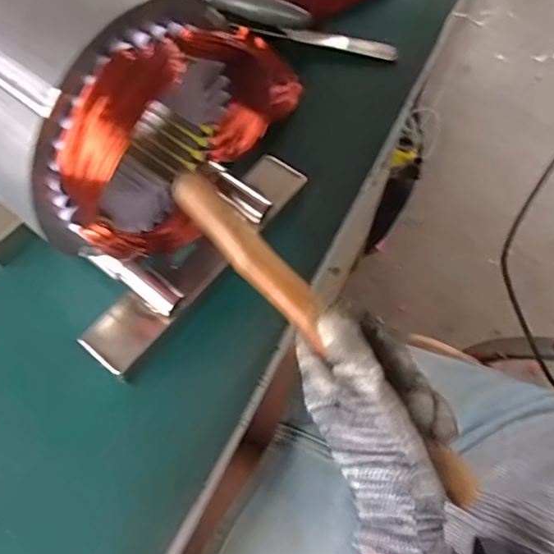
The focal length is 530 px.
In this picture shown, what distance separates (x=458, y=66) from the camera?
1.440 m

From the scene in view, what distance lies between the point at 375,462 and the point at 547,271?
1.116 m

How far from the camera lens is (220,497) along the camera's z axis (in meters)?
0.493

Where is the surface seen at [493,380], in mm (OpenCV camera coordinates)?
(200, 96, 510)

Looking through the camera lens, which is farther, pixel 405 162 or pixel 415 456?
pixel 405 162

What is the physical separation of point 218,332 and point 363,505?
0.162m

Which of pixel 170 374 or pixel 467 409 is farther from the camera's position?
pixel 467 409

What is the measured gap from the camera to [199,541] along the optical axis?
1.565 ft

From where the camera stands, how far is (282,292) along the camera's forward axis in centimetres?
30.8

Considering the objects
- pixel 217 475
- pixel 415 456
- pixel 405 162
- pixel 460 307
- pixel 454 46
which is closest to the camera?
pixel 415 456

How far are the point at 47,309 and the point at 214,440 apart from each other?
0.528 ft

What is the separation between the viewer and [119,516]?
32.4 cm

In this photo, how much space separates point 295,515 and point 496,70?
54.34 inches

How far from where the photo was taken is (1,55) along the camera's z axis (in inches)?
9.27

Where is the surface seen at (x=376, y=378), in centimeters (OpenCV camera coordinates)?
(5.1, 5.3, 27.9)

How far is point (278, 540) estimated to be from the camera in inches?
18.03

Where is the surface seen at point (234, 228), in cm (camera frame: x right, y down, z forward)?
(-2.5, -2.8, 30.7)

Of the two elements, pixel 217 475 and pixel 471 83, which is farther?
pixel 471 83

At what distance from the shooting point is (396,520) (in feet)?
0.875

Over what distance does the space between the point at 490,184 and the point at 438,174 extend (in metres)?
0.123

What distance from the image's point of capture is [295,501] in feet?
1.547

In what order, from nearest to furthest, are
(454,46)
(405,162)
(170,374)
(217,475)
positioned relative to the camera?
(217,475) → (170,374) → (405,162) → (454,46)

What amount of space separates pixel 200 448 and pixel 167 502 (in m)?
0.042
